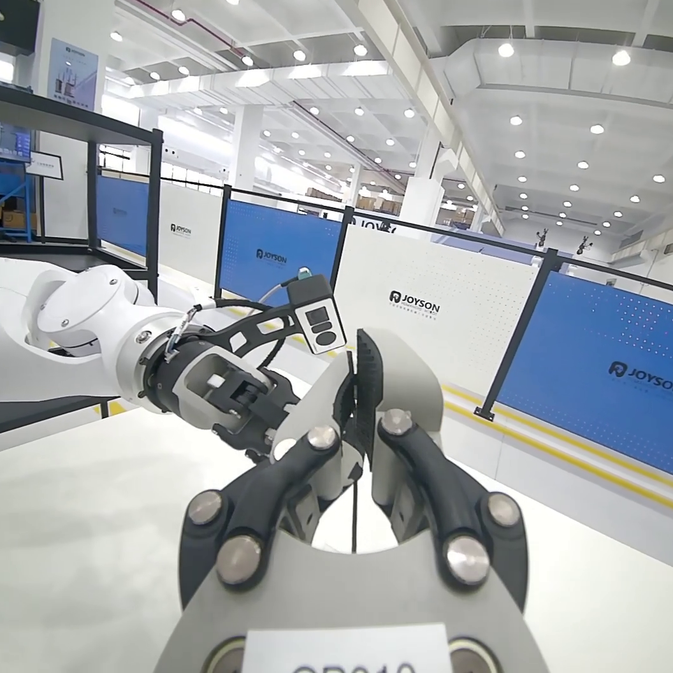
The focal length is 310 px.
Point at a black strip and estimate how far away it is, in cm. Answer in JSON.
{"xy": [552, 262], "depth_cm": 166.4}
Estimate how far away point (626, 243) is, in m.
5.902
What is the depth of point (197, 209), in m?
2.536
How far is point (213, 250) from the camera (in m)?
2.593
